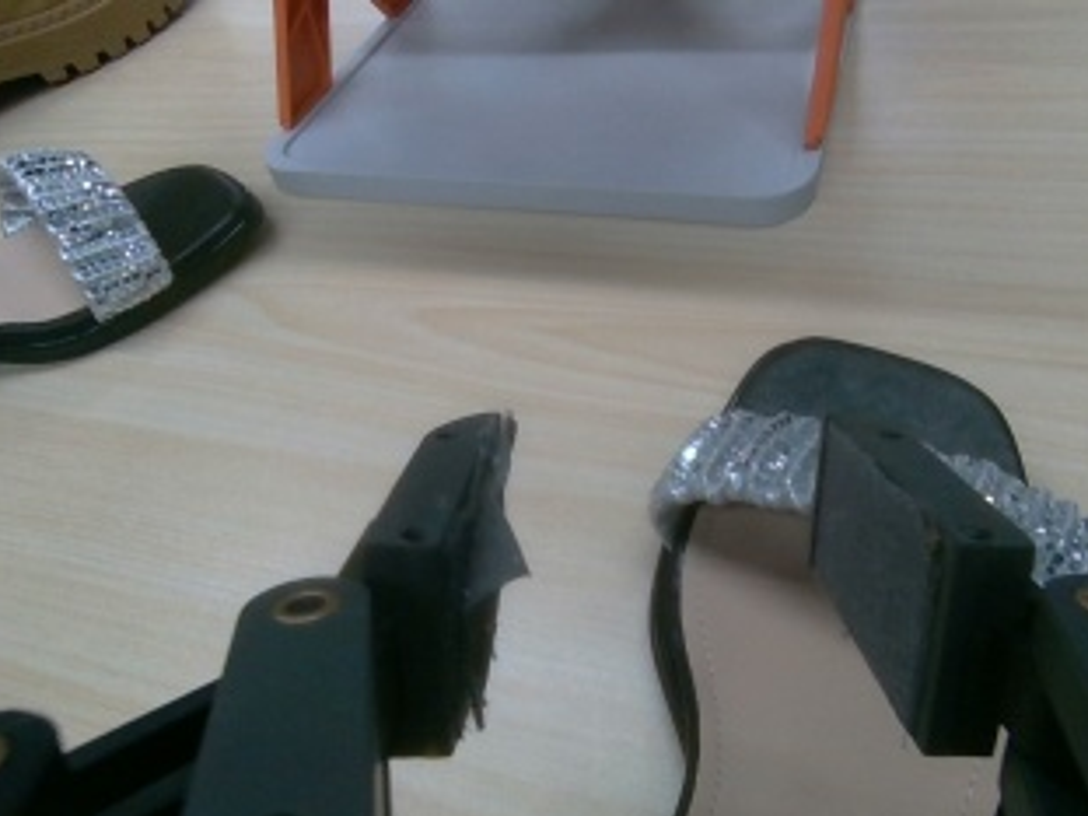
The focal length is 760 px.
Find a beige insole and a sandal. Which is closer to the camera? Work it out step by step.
Beige insole: pixel (816, 772), depth ≈ 15.8 cm
Sandal: pixel (145, 236), depth ≈ 28.7 cm
Depths: 15.8 < 28.7
Closer to the camera: beige insole
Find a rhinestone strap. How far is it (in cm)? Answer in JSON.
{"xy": [57, 190], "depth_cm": 28.8}
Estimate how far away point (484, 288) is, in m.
0.276
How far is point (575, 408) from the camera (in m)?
0.235
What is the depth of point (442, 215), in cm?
30.7
